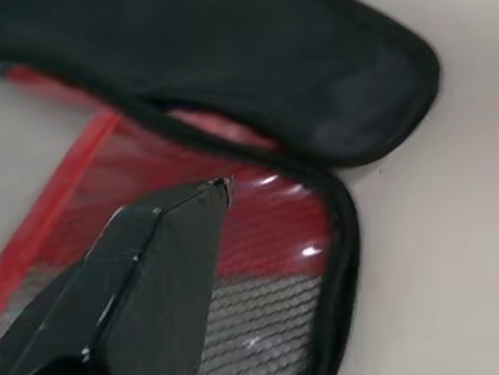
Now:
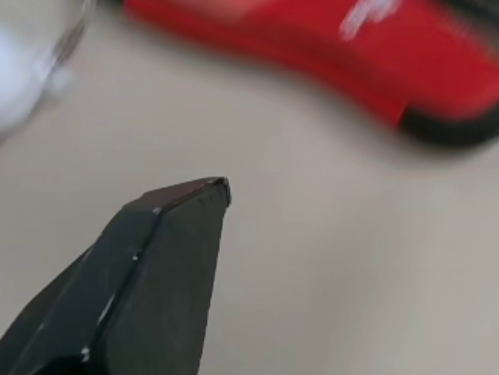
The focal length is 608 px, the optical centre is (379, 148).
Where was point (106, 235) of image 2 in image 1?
on the gripper
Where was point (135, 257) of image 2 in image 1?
on the gripper
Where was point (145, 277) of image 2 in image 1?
on the gripper
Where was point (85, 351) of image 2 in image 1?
on the gripper
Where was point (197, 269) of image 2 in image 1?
on the gripper
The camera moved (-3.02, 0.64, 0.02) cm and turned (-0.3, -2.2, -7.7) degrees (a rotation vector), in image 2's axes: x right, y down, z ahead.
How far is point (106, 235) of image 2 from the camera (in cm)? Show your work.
In image 1: it moves with the camera, so can't triangulate
Depth ~ 7.2 cm
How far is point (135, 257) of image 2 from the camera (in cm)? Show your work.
In image 1: it moves with the camera, so can't triangulate
Depth ~ 6.8 cm
